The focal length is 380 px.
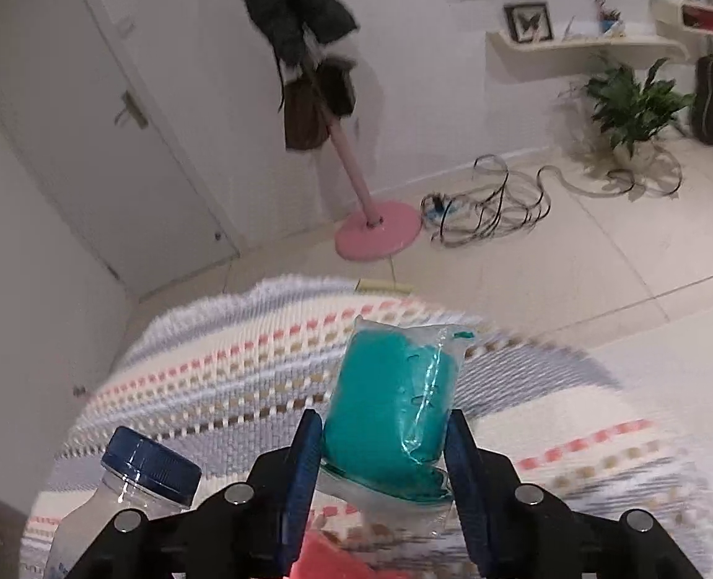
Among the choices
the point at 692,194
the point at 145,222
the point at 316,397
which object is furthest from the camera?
the point at 145,222

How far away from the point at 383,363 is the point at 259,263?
1749 mm

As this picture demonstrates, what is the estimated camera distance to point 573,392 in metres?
0.169

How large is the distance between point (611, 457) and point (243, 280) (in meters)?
1.743

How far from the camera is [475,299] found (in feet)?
3.845

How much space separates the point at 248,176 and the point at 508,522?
5.727 ft

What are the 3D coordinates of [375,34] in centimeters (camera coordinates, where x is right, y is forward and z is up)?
(5.2, 122.7, 98.6)

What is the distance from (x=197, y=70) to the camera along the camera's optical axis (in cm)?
126.5

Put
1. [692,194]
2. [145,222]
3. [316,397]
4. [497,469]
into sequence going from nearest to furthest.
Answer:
[497,469], [316,397], [692,194], [145,222]

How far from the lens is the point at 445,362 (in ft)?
0.377

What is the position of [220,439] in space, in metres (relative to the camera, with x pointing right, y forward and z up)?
(-0.093, 0.230, -0.098)

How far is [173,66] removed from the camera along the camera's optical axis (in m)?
1.236

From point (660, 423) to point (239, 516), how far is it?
8.03 inches

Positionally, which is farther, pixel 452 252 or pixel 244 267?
pixel 244 267

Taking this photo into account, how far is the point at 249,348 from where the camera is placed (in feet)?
0.892

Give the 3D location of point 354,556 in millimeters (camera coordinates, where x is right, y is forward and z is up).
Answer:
(-3, 156, -132)

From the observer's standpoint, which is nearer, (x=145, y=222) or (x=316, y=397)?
(x=316, y=397)

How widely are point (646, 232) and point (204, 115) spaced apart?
70.64 inches

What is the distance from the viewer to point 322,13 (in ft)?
2.804

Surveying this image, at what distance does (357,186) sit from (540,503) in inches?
57.28

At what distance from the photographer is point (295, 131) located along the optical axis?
1176mm

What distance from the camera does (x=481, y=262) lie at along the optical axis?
50.08 inches

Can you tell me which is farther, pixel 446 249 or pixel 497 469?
pixel 446 249
